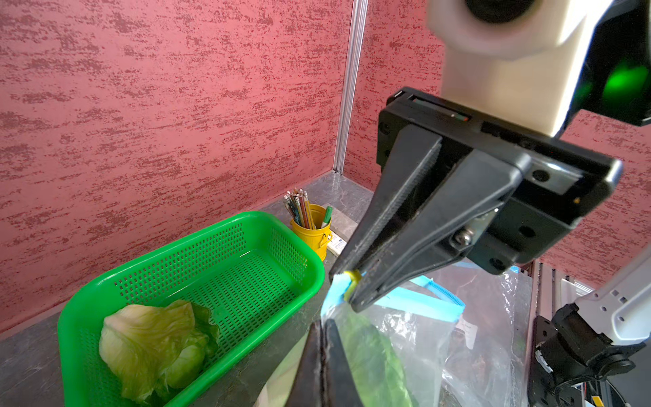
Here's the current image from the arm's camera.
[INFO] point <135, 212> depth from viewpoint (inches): 19.4
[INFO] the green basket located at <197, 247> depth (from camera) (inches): 19.1
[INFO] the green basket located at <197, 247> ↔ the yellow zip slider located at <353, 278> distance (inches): 18.9
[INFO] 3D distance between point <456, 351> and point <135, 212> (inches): 28.1
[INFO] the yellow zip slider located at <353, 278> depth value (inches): 4.0
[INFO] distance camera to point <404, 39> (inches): 27.2
